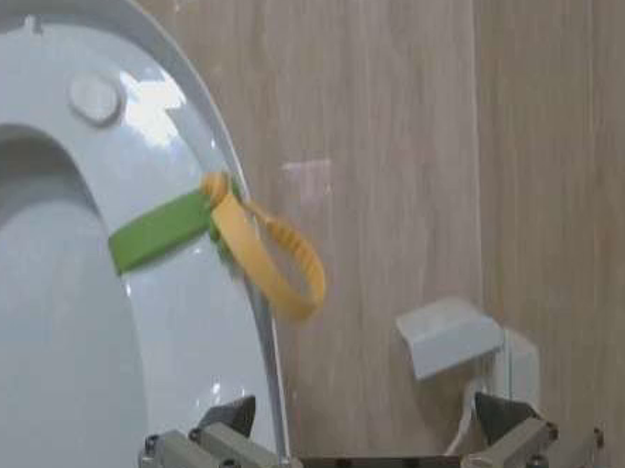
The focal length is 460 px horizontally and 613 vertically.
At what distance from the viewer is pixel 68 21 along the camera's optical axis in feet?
1.30

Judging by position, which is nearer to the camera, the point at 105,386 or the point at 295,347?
the point at 105,386

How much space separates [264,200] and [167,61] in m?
0.30

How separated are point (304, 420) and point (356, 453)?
86mm

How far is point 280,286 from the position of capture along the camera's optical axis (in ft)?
0.95

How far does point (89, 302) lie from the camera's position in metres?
0.37

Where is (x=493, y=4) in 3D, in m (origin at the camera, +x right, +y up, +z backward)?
(0.242, 0.231, -0.611)

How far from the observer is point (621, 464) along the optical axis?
394 mm

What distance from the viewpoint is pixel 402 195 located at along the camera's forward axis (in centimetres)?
66.8

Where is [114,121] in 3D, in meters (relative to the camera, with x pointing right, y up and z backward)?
(-0.144, 0.061, -0.351)

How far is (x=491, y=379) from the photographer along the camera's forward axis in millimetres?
539

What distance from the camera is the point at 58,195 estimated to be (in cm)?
38.0

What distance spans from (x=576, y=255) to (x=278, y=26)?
0.44 metres

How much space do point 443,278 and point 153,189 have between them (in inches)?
18.18

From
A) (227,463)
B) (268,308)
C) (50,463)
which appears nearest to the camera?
(227,463)

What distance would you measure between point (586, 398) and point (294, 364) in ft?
1.25

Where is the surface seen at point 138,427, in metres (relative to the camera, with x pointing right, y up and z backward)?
(-0.133, -0.112, -0.356)

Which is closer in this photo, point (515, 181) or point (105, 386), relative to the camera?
point (105, 386)

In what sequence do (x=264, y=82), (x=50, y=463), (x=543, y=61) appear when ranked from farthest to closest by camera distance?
(x=264, y=82) → (x=543, y=61) → (x=50, y=463)

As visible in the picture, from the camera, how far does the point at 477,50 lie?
66.3 centimetres

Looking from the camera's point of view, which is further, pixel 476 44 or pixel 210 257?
pixel 476 44

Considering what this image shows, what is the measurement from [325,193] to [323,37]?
0.17m

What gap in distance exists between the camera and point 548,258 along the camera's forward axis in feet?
1.64
